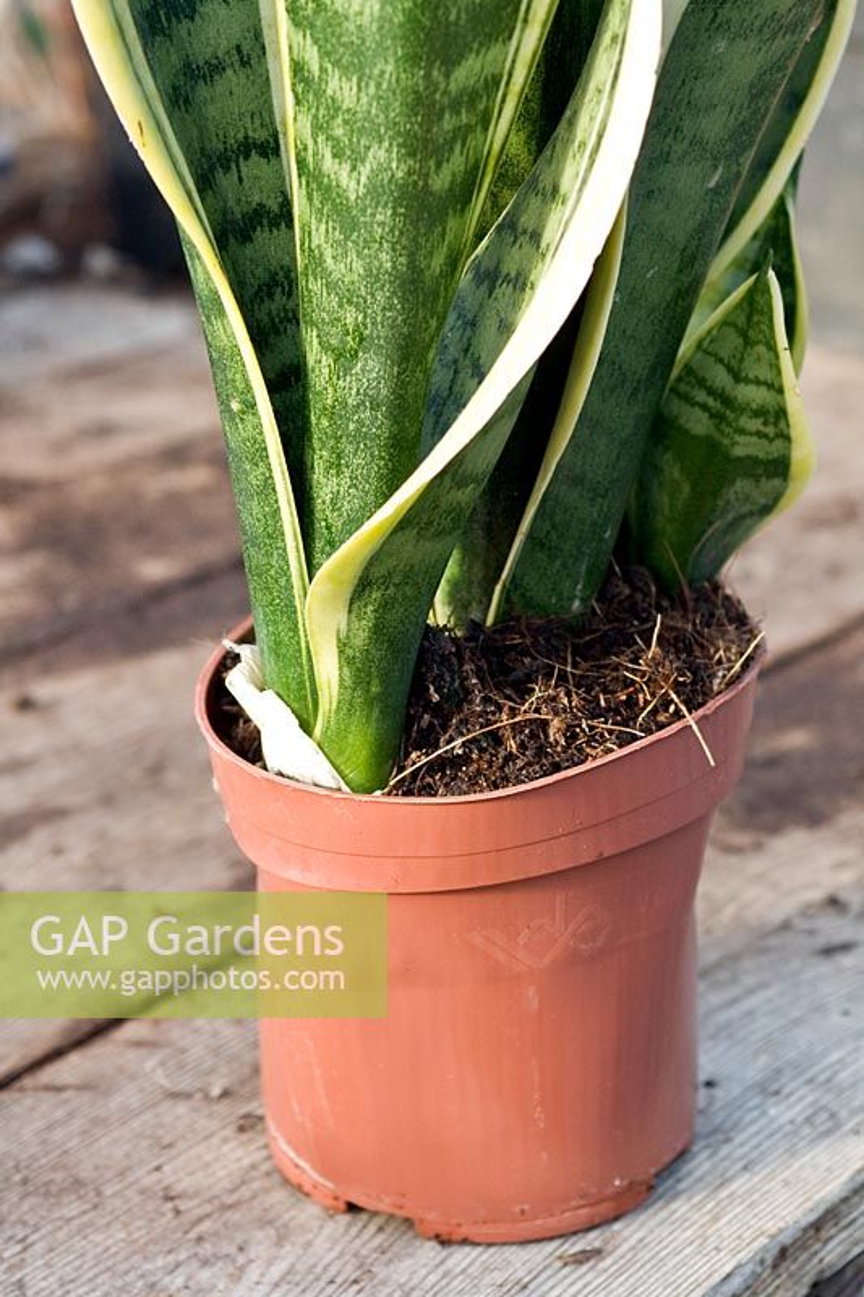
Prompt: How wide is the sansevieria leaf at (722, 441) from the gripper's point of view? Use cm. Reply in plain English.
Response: A grasp on the sansevieria leaf at (722, 441) requires a jaw opening of about 3.6 cm.

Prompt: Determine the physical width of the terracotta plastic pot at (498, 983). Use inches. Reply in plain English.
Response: The terracotta plastic pot at (498, 983) has a width of 4.7 in.

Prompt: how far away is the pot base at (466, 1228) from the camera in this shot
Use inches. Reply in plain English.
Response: The camera is separated from the pot base at (466, 1228) by 22.3 in.

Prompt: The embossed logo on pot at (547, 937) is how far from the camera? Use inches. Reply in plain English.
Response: The camera is separated from the embossed logo on pot at (547, 937) by 21.1 in.

